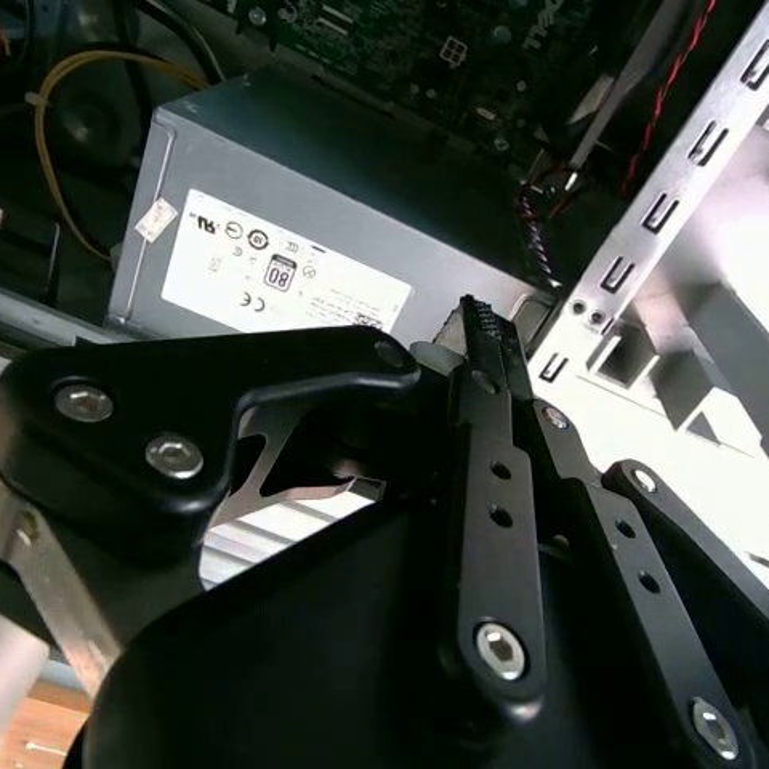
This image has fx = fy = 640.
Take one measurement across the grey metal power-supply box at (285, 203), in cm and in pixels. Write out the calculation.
Actual size ≈ 15.0 cm
Opposite edges: (134, 200), (511, 209)
Size in pixels = √((511 − 134)² + (209 − 200)²) = 377 px
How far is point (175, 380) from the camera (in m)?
0.086
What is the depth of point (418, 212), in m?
0.218
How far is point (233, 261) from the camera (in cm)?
21.2
